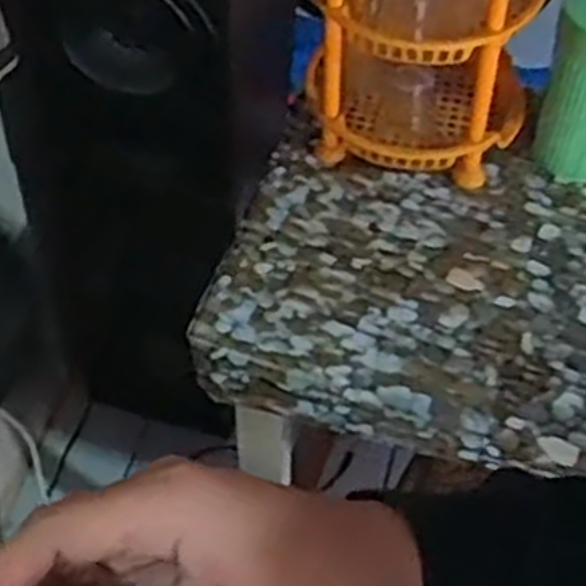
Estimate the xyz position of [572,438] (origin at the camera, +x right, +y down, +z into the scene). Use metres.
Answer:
(0.237, 0.122, 0.932)

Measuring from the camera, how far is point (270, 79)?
1680 mm

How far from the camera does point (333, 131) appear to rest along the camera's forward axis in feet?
3.576

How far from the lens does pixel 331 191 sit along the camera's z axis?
3.557 feet

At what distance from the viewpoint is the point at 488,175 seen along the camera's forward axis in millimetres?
1098

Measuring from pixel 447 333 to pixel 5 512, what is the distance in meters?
0.923

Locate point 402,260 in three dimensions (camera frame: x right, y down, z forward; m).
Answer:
(0.106, -0.032, 1.032)

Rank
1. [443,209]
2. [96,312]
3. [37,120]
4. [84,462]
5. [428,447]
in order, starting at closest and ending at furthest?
1. [428,447]
2. [443,209]
3. [37,120]
4. [96,312]
5. [84,462]

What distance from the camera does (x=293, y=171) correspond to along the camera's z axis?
1104mm

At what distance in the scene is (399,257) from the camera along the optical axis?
1.034 metres

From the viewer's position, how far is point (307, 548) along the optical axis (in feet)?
1.225

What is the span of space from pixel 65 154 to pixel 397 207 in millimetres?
454

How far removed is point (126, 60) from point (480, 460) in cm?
57.3

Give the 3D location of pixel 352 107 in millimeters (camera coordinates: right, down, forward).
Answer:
(68, -210, 1172)

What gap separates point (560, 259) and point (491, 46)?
0.222 metres

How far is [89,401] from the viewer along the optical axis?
68.63 inches

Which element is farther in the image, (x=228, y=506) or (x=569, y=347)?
(x=569, y=347)

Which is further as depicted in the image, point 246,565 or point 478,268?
point 478,268

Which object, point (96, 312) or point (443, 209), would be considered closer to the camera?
point (443, 209)

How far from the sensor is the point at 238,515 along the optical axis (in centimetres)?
36.0

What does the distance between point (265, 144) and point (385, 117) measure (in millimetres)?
661

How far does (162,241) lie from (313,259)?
45.3cm

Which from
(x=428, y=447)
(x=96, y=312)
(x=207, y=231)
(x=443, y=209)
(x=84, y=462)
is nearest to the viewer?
(x=428, y=447)
